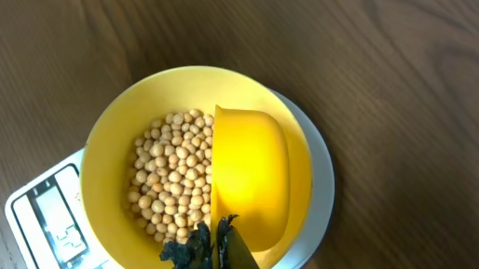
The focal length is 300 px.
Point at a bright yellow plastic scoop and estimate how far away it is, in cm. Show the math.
Pixel: (250, 152)
Edge pixels: (213, 178), (288, 180)
Size in the image = sqrt((288 - 213)**2 + (180 - 178)**2) = 75 px
Physical size ~ 2.8 cm
Distance = focal length * physical size / size in the image = 300 * 2.8 / 75 = 11.2 cm
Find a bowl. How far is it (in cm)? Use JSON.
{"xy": [182, 89], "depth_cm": 18.5}
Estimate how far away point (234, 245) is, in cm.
8.0
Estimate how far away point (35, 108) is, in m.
0.26
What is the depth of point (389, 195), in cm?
23.3
